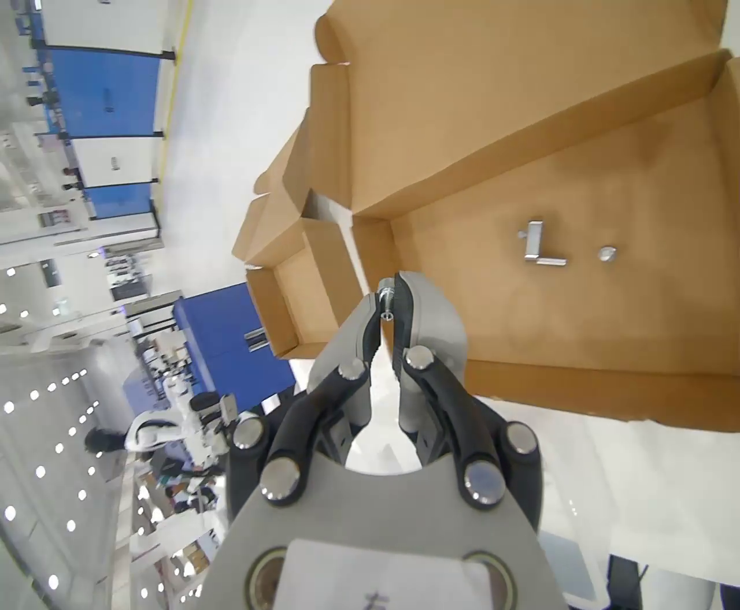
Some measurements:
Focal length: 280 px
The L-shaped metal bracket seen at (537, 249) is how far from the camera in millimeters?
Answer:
245
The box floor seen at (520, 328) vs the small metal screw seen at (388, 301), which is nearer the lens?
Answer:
small metal screw
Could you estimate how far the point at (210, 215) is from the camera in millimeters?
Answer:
2991
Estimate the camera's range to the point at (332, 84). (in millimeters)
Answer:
323
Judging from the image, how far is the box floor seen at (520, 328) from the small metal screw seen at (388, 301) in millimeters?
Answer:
225
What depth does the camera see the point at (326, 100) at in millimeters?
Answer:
320
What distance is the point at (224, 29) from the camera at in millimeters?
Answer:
1834
